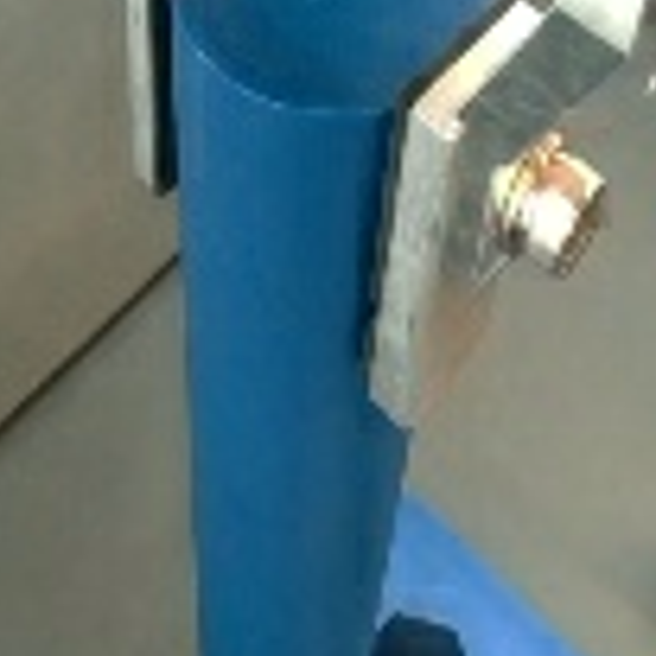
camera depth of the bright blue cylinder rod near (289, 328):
13.4 centimeters
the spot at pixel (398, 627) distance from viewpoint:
37.2 centimeters
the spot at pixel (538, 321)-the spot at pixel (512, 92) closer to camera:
the spot at pixel (512, 92)
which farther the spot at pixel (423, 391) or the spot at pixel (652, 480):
the spot at pixel (652, 480)
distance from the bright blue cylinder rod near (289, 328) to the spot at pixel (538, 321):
38.9 centimeters
